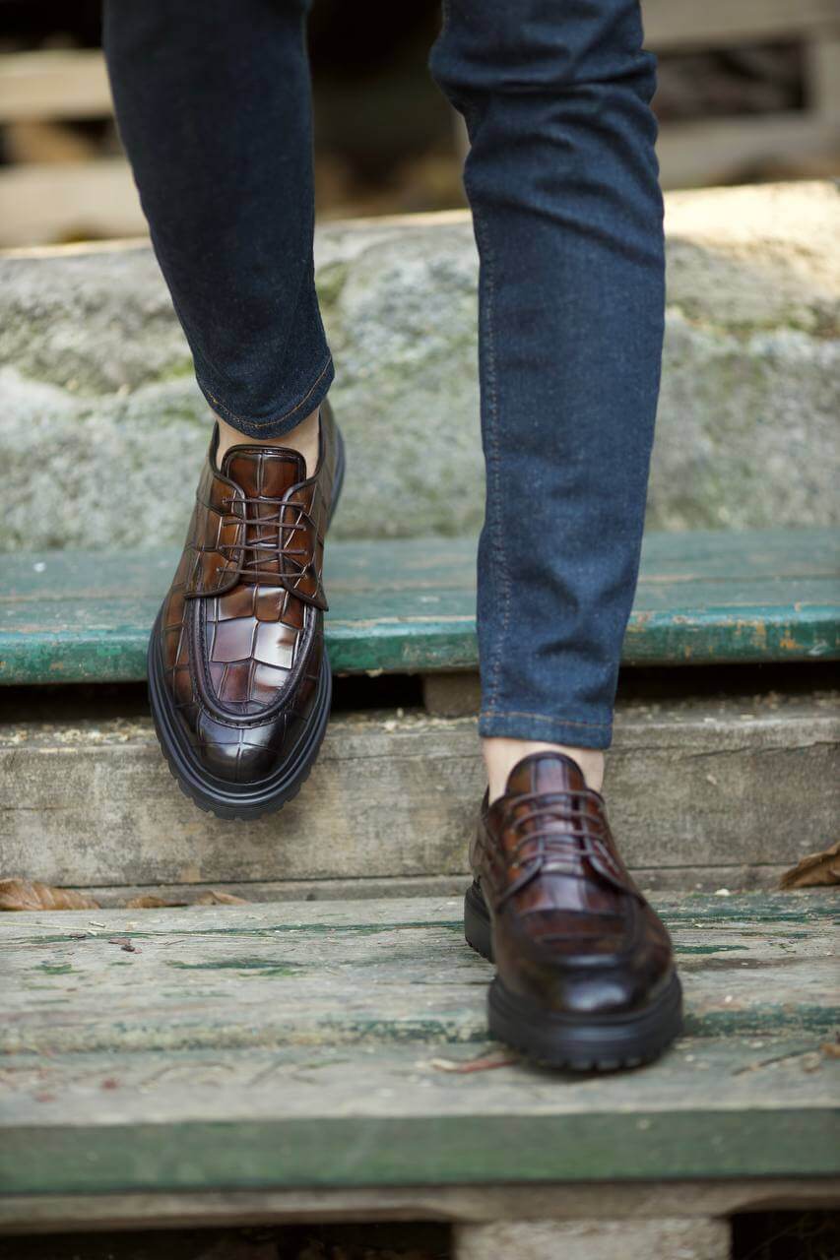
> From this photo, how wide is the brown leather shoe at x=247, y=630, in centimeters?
9.6 cm
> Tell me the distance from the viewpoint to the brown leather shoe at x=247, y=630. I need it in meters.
1.050 m
